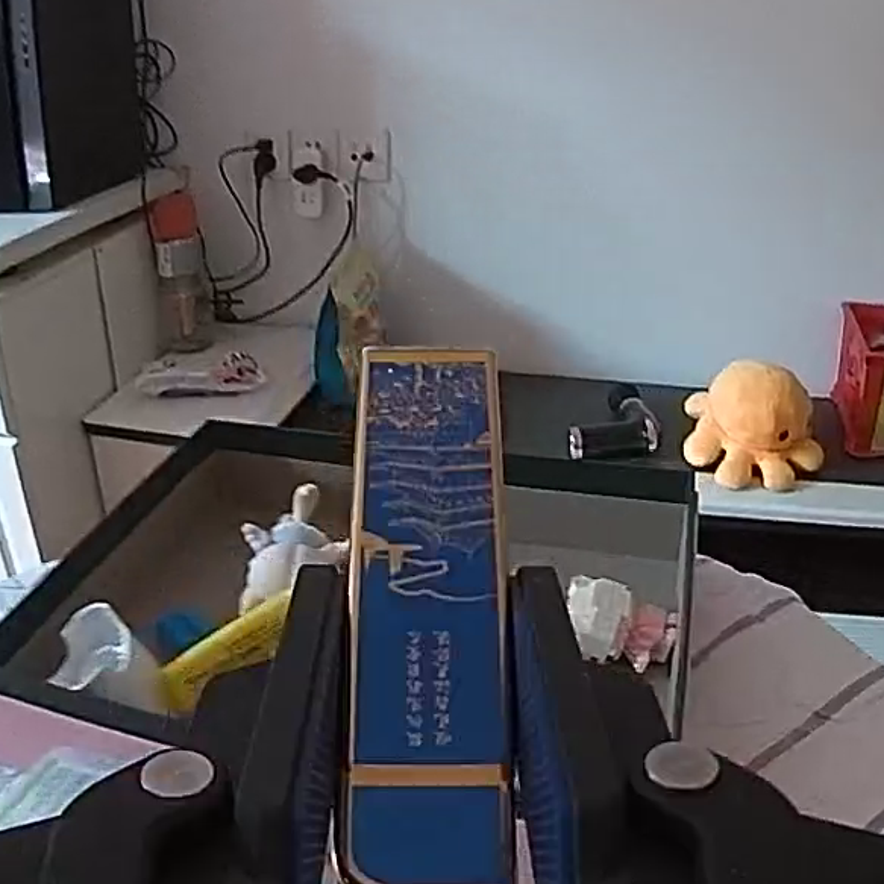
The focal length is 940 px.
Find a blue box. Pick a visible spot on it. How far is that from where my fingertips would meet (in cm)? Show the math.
Where the fingertips would meet: pixel (427, 622), depth ≈ 12.9 cm
Blue box: pixel (431, 614), depth ≈ 10.2 cm
Forward = object depth - fingertip depth = 10.2 - 12.9 = -2.7 cm
Right of the fingertips ≈ 0.0 cm
Down from the fingertips ≈ -0.9 cm
Total distance = √(forward² + right² + down²) = √((-2.7)² + 0.0² + (-0.9)²) = 2.8 cm
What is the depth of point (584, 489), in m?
0.488
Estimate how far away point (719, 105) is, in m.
1.302
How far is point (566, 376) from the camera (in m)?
1.486
